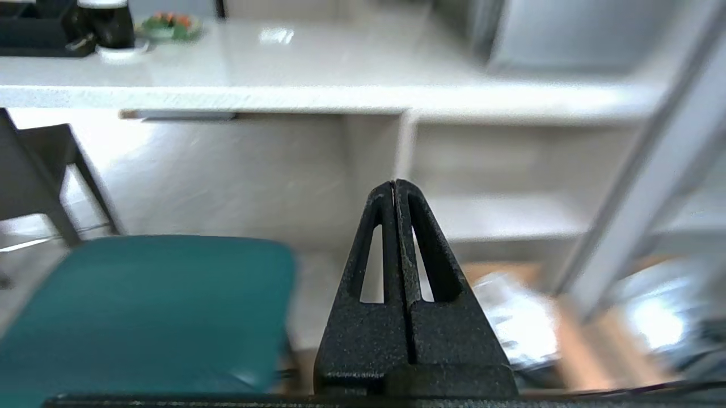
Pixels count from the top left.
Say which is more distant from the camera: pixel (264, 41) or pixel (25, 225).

pixel (25, 225)

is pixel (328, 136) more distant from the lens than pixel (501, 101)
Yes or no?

yes

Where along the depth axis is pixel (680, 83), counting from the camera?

around 75.2 cm

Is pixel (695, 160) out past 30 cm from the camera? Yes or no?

yes

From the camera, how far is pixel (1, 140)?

around 72.5 cm

